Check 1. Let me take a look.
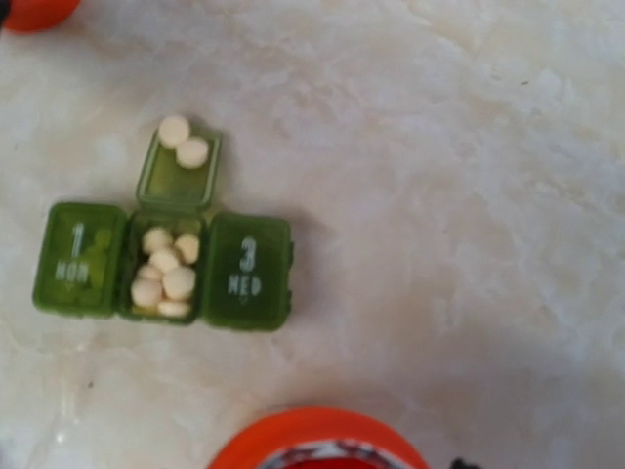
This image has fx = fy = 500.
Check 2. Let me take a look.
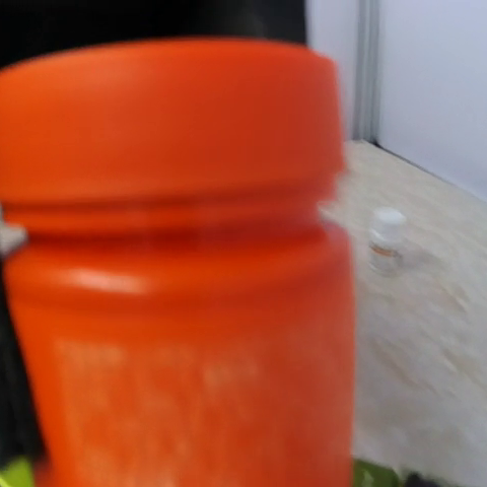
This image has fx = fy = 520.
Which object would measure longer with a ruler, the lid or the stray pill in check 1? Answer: lid
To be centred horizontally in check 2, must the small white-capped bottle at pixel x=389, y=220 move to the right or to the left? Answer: left
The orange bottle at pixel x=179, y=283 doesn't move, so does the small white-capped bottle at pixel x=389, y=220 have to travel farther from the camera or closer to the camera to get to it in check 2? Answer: closer
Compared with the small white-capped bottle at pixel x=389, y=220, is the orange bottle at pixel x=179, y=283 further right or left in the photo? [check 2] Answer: left
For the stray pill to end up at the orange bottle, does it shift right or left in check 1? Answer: left
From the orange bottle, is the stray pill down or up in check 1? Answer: down
